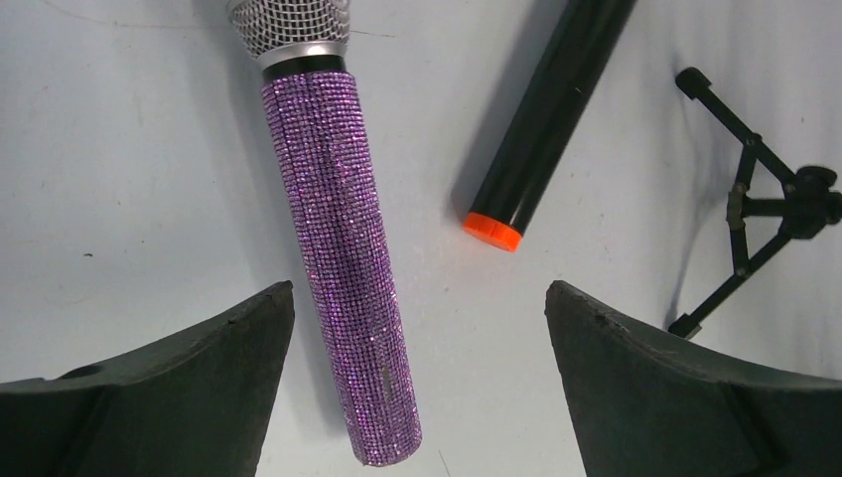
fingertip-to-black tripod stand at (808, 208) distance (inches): 11.4
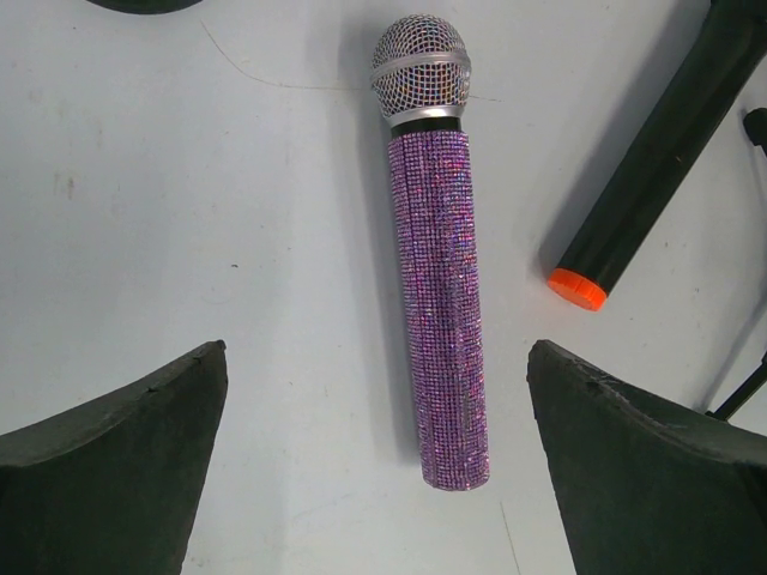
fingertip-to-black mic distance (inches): 11.7
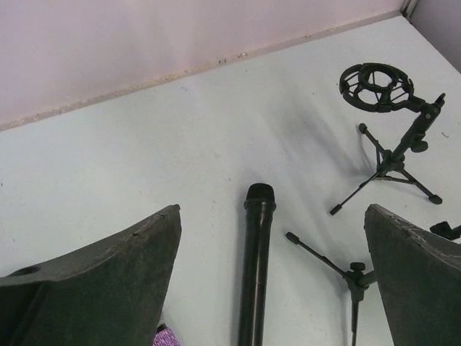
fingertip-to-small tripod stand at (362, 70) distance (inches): 12.9
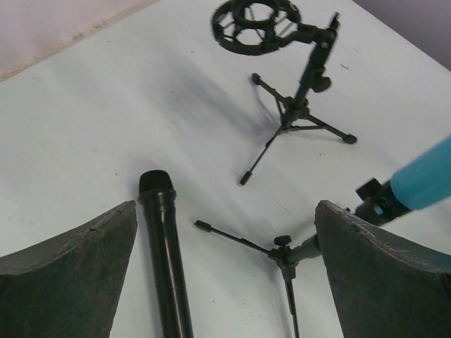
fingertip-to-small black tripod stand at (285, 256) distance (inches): 9.3
